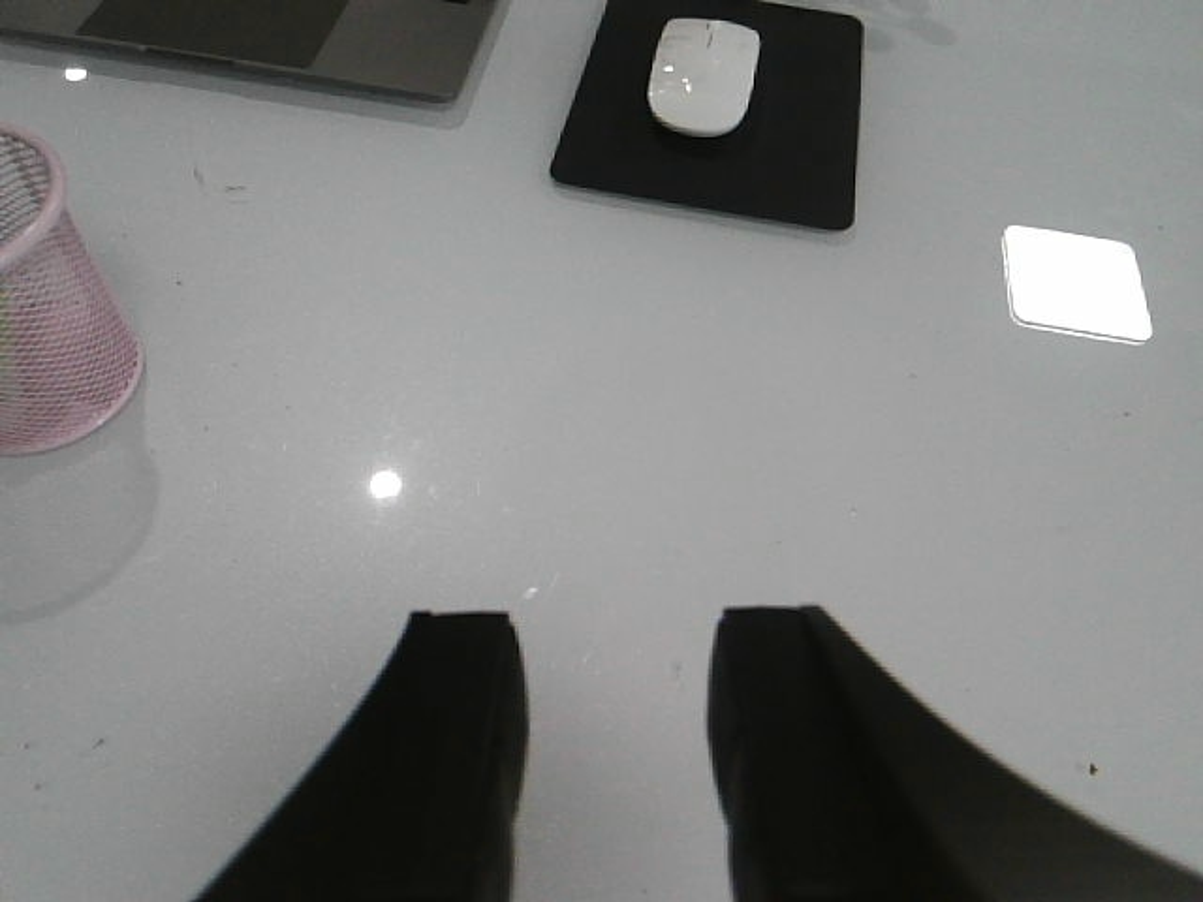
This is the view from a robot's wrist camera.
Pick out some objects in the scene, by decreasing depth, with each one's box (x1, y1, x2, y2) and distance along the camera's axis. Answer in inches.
white computer mouse: [647, 19, 759, 137], 20.6 in
black mouse pad: [551, 0, 863, 229], 20.5 in
pink mesh cup: [0, 124, 143, 455], 14.3 in

